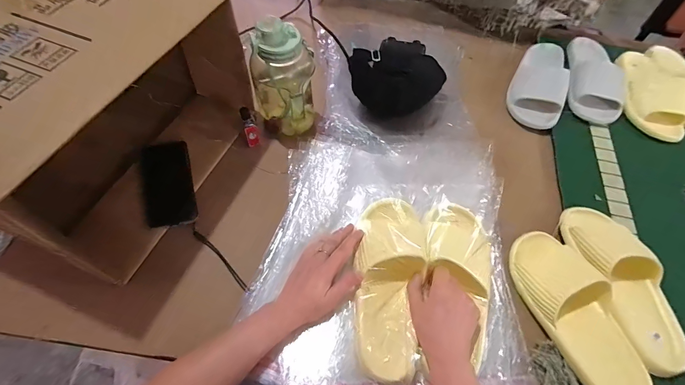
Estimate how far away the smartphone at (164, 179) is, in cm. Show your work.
Edge pixels: (159, 143), (172, 226)
Physical size parallel to the image plane ≈ 14.1 cm
Size in pixels = √((172 − 159)² + (226 − 143)²) = 84 px
Focal length ≈ 330 px
Distance from the camera = focal length × physical size ÷ size in pixels = 330 × 14.1 ÷ 84 = 55.4 cm
